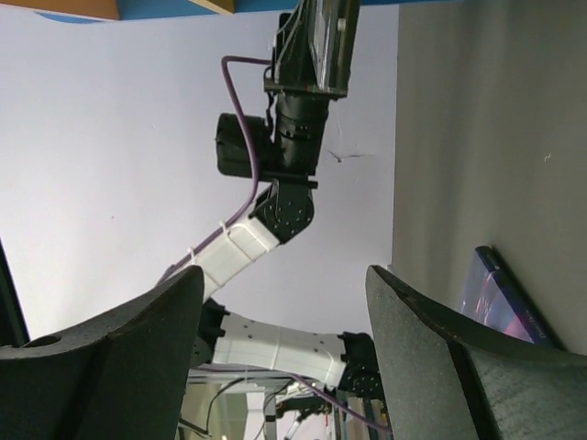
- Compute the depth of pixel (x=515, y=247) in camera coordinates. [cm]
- 32.8 cm.
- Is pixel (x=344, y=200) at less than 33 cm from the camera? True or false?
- False
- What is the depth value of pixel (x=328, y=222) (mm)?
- Roughly 812 mm.
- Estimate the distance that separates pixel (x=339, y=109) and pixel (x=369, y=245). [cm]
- Around 30.7 cm, point to point.
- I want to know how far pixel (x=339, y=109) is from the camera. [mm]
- The camera is 732 mm from pixel (x=339, y=109).
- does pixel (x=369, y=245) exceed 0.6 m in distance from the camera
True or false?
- True
